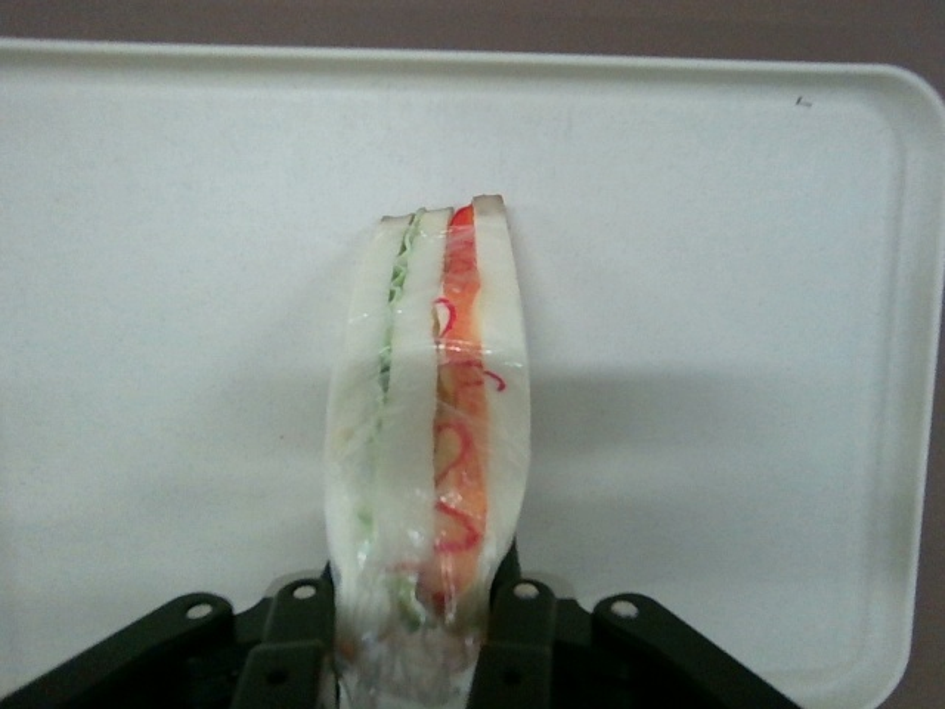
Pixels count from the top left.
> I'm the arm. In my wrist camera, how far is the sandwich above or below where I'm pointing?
43 mm up in the tool frame.
